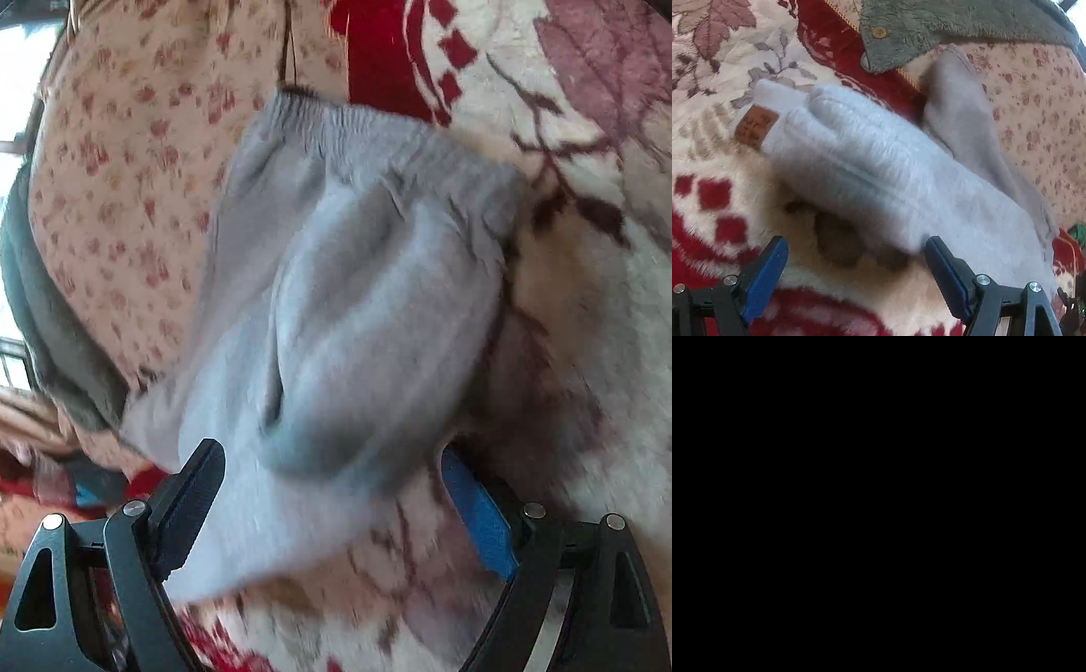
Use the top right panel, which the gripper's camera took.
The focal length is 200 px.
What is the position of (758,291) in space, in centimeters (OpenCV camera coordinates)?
(-4.9, 5.1, 6.1)

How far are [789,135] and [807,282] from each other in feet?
0.33

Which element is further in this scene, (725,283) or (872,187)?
(872,187)

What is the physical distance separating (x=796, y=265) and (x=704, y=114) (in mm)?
177

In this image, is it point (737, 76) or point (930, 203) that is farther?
point (737, 76)

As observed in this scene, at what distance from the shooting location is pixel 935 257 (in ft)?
0.33

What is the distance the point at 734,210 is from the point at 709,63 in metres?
0.19

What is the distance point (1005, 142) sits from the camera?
43.3 cm

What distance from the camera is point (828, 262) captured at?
13.3cm

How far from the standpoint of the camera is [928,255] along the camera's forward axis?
110 millimetres

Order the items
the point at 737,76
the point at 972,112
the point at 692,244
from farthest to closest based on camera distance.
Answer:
the point at 972,112 > the point at 737,76 > the point at 692,244

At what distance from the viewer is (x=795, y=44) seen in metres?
0.28

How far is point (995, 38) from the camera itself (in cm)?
35.5

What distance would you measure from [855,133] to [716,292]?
0.346ft

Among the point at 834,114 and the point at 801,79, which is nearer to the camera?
the point at 834,114

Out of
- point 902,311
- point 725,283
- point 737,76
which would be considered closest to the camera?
point 725,283

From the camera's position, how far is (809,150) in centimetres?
10.7

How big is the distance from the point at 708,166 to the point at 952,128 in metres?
0.34

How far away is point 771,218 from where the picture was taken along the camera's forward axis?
129 millimetres

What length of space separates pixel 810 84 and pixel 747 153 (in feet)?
0.53

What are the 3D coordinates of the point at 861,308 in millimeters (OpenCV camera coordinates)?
(-10, 107, 126)

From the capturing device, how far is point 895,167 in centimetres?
11.2

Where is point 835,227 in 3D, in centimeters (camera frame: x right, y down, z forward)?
(-3.4, 4.7, 15.2)
